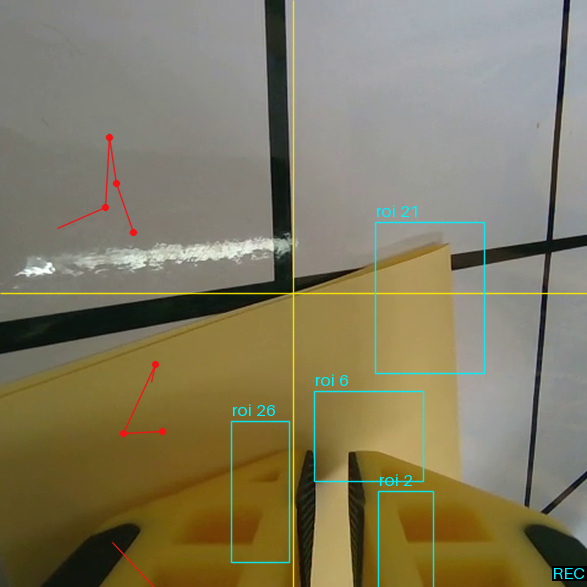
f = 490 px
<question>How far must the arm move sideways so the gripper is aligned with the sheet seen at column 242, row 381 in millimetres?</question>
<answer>Looks like 15 millimeters left.</answer>
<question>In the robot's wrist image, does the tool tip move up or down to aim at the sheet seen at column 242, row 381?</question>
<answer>In the picture, up.</answer>
